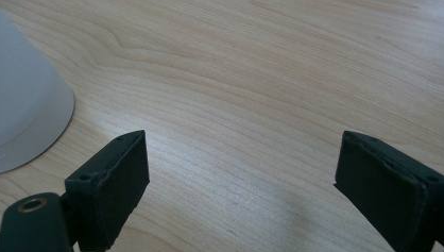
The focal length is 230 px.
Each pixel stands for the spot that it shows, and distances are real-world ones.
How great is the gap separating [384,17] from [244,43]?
0.128m

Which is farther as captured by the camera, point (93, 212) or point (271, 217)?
point (271, 217)

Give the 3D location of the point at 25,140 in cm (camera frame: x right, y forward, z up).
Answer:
(-11.5, 13.4, -0.9)

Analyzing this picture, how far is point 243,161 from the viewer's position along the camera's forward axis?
0.140m

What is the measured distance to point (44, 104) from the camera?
137mm

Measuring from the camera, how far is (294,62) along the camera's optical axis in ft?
0.587

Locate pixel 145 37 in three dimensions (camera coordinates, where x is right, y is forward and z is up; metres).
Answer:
(-0.066, 0.199, 0.076)

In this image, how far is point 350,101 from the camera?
159 millimetres

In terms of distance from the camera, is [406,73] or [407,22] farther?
[407,22]

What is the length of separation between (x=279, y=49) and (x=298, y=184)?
0.110 m

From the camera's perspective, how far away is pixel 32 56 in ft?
0.433

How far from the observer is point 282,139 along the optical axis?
0.480 ft

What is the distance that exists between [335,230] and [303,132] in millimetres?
58

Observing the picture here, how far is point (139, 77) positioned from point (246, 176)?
11.1 centimetres

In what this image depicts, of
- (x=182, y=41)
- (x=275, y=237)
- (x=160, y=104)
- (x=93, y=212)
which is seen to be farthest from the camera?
(x=182, y=41)

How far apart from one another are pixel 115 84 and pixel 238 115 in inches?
3.80

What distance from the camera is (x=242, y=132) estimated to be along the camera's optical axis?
0.492 ft

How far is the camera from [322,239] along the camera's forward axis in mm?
117

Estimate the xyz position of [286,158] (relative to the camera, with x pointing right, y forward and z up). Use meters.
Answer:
(0.039, 0.140, -0.019)

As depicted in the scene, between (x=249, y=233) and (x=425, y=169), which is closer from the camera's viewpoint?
(x=425, y=169)

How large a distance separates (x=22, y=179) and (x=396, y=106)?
0.801 feet

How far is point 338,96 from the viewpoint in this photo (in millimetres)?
161

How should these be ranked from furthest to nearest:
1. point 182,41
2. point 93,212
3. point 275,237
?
point 182,41 → point 275,237 → point 93,212
